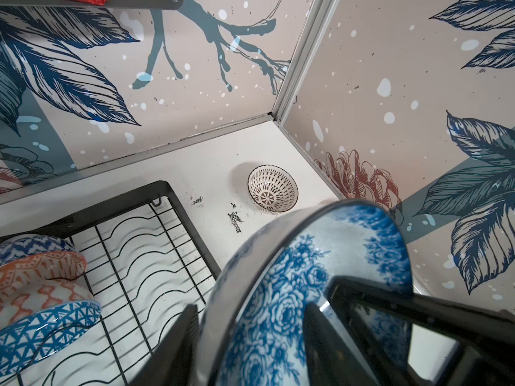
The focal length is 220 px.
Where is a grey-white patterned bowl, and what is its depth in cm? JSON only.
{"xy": [272, 189], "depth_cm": 51.7}
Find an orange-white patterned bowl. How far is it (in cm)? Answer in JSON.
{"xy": [19, 280], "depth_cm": 24.1}
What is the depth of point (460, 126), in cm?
39.6
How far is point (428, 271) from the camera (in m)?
0.537
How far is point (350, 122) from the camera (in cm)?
56.0
